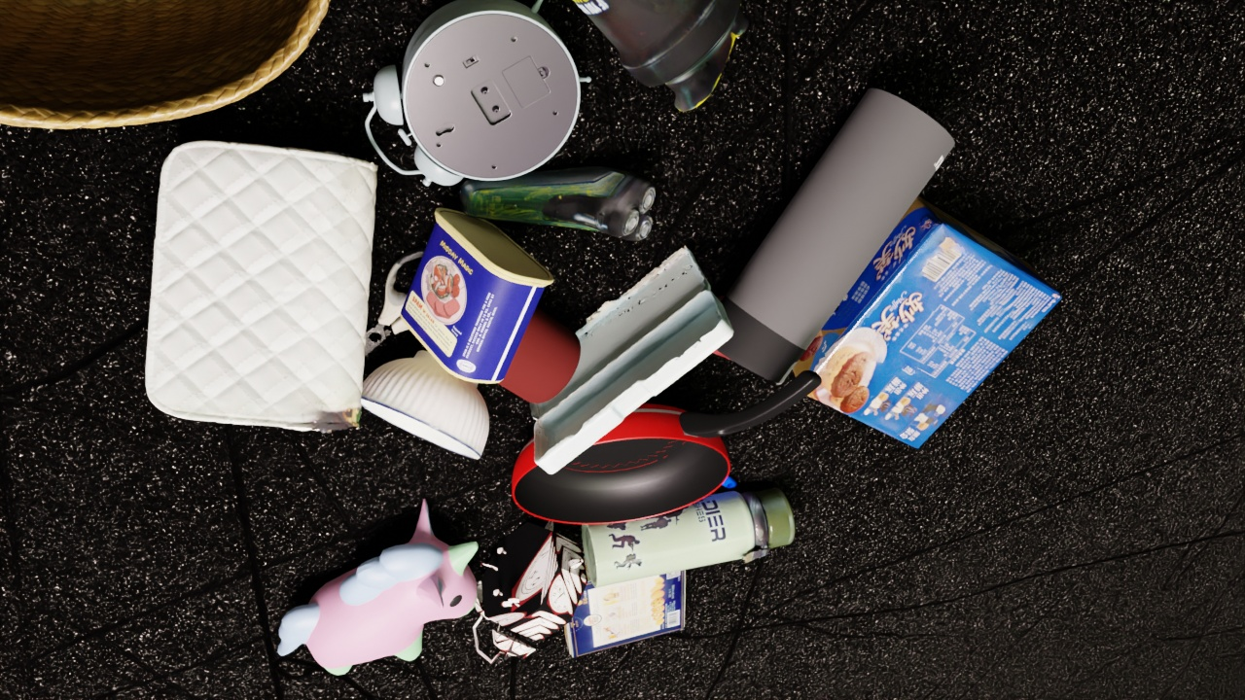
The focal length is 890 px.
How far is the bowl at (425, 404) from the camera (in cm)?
76.7
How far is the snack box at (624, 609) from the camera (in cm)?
105.7
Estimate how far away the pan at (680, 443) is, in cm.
81.4
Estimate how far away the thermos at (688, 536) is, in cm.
98.4
